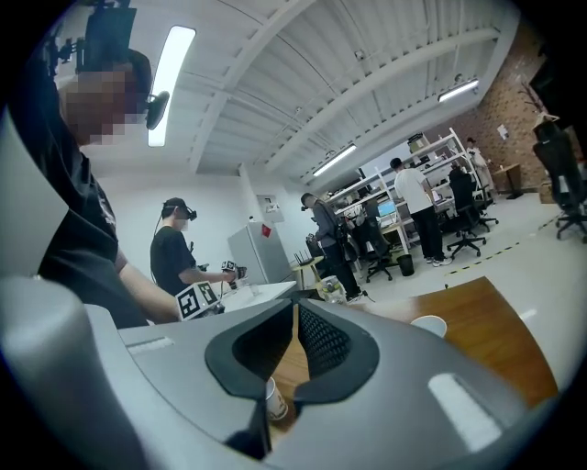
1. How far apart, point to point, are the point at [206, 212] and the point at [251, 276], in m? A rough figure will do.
around 1.2 m
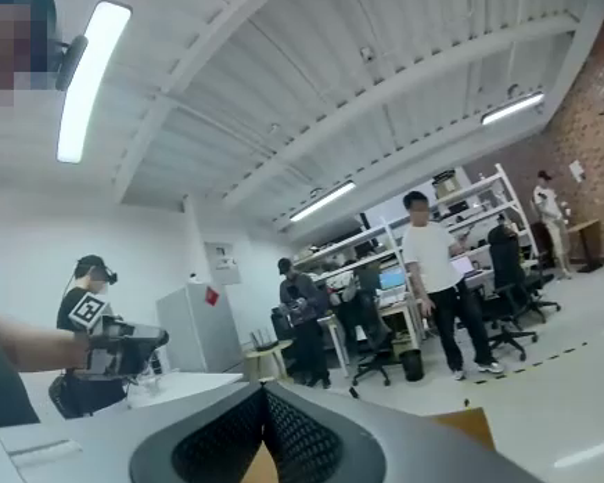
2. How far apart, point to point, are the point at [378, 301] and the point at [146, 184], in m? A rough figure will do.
around 3.0 m
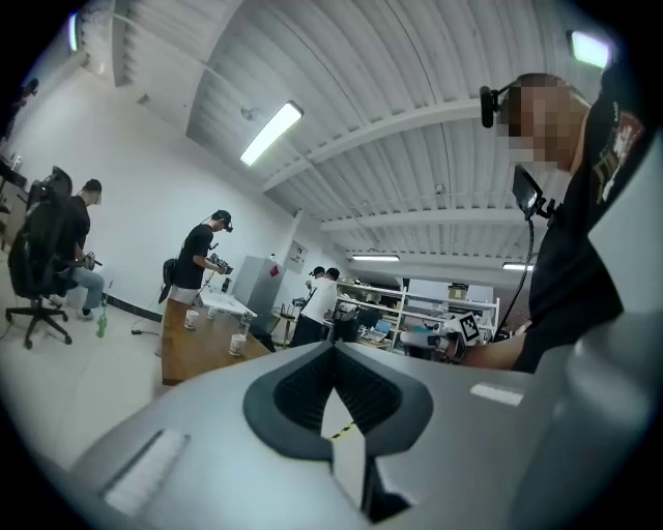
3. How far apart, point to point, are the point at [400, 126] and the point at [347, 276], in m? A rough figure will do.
around 4.4 m
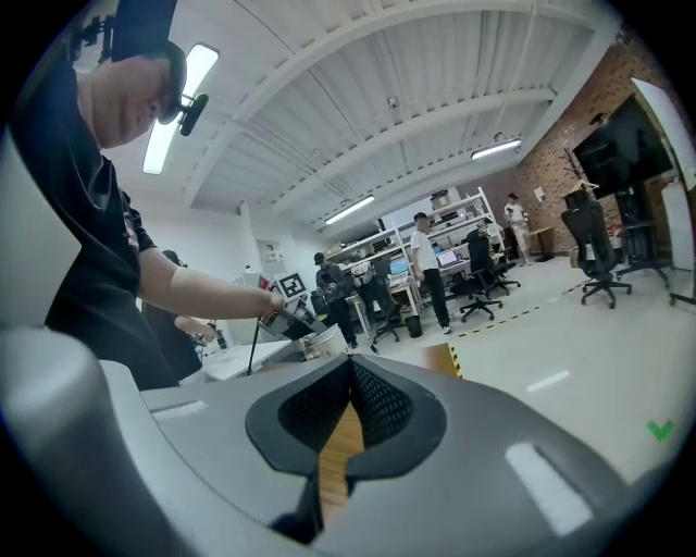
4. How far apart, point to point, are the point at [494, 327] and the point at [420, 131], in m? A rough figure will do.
around 2.7 m
